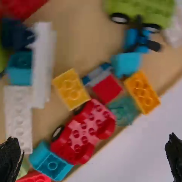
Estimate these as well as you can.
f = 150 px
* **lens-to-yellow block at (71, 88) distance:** 197 mm
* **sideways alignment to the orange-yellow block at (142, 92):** Right 77 mm
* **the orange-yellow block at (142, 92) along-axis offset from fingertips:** 128 mm
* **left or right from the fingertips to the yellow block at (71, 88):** Left
